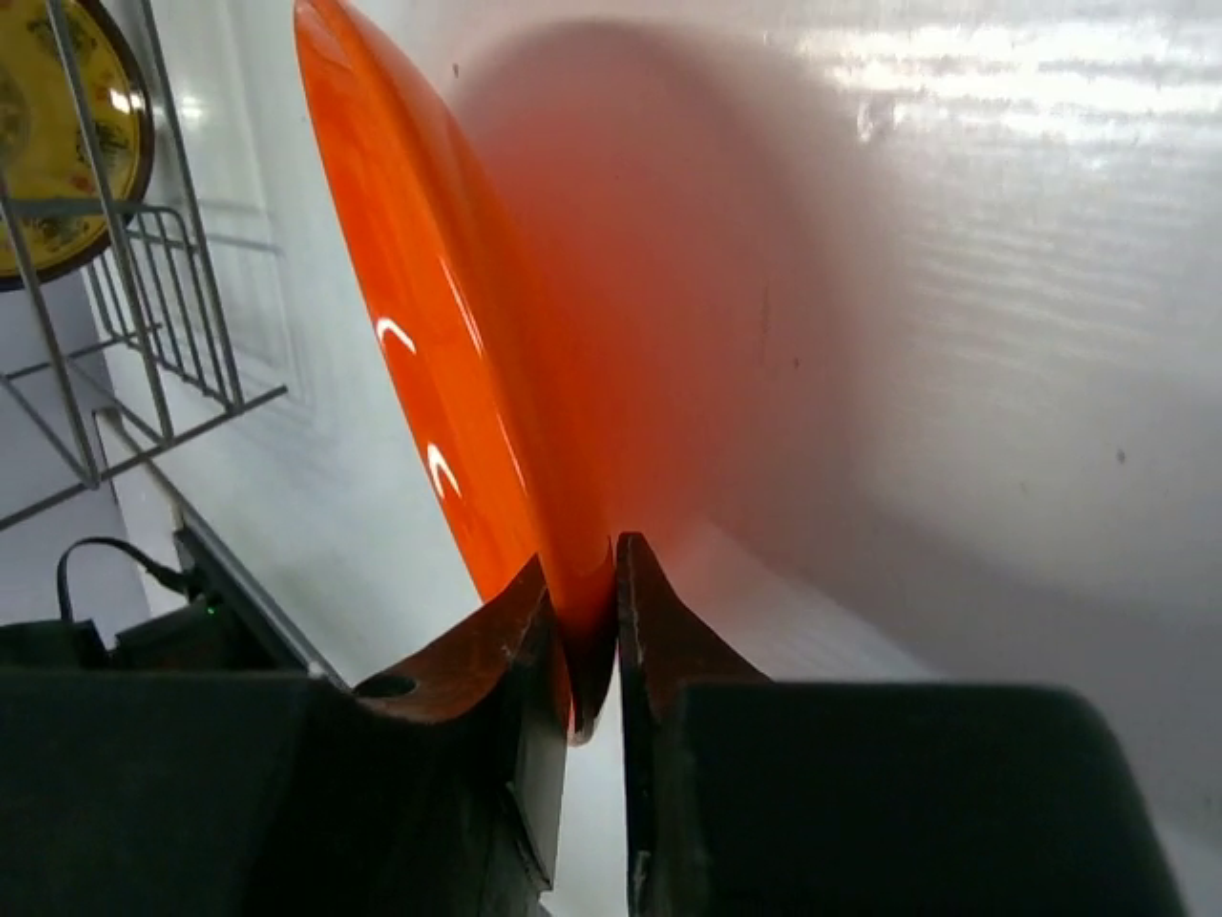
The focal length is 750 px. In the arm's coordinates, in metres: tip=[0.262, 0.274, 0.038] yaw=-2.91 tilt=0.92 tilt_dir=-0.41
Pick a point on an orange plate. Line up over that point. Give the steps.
Orange plate: at (455, 268)
Going straight down, the gripper lands at: (676, 514)
Gap right in the image ≈ 0.008 m, after correcting for the viewing angle (in raw pixels, the point is left of the landing spot)
Gap up in the image ≈ 0.059 m
Image right, in the arm's axes = (cos(yaw), sin(yaw)) = (cos(-2.91), sin(-2.91)) = (-0.973, -0.230)
Image up, in the arm's axes = (-sin(yaw), cos(yaw)) = (0.230, -0.973)
Move = gap right × image right + gap up × image up = 0.008 × (-0.973, -0.230) + 0.059 × (0.230, -0.973) = (0.006, -0.059) m
Goal = tip + move = (0.262, 0.274) + (0.006, -0.059) = (0.268, 0.215) m
Distance to move = √(0.006² + (-0.059)²) = 0.059 m
Lined up before moving (within 0.02 m)? 0.059 ≥ 0.02, so no
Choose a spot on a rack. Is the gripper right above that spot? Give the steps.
Rack: at (155, 291)
Going straight down, the gripper lands at: (676, 514)
Gap right in the image ≈ -0.379 m
Gap up in the image ≈ 0.005 m
Image right, in the arm's axes = (cos(yaw), sin(yaw)) = (cos(-2.91), sin(-2.91)) = (-0.973, -0.230)
Image up, in the arm's axes = (-sin(yaw), cos(yaw)) = (0.230, -0.973)
Move = gap right × image right + gap up × image up = -0.379 × (-0.973, -0.230) + 0.005 × (0.230, -0.973) = (0.370, 0.082) m
Goal = tip + move = (0.262, 0.274) + (0.370, 0.082) = (0.632, 0.356) m
Distance to move = √(0.370² + 0.082²) = 0.379 m
Lined up (within 0.02 m)? 0.379 ≥ 0.02, so no
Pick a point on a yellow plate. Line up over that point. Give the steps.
Yellow plate: at (44, 161)
Going straight down, the gripper lands at: (676, 514)
Gap right in the image ≈ -0.325 m
Gap up in the image ≈ 0.072 m
Image right, in the arm's axes = (cos(yaw), sin(yaw)) = (cos(-2.91), sin(-2.91)) = (-0.973, -0.230)
Image up, in the arm's axes = (-sin(yaw), cos(yaw)) = (0.230, -0.973)
Move = gap right × image right + gap up × image up = -0.325 × (-0.973, -0.230) + 0.072 × (0.230, -0.973) = (0.333, 0.005) m
Goal = tip + move = (0.262, 0.274) + (0.333, 0.005) = (0.595, 0.279) m
Distance to move = √(0.333² + 0.005²) = 0.333 m
Lined up before moving (within 0.02 m)? 0.333 ≥ 0.02, so no
